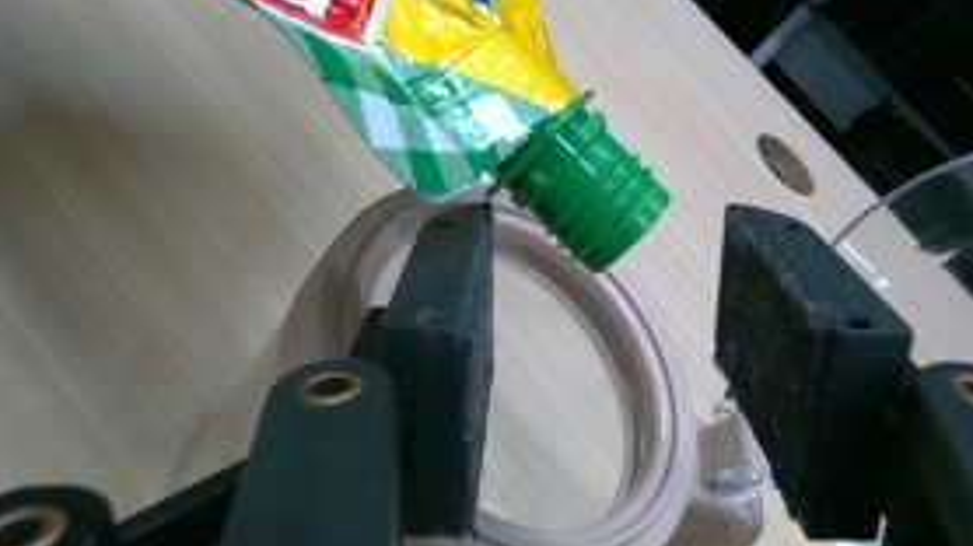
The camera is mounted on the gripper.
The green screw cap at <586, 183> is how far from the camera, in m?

0.10

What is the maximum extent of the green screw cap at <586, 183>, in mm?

21

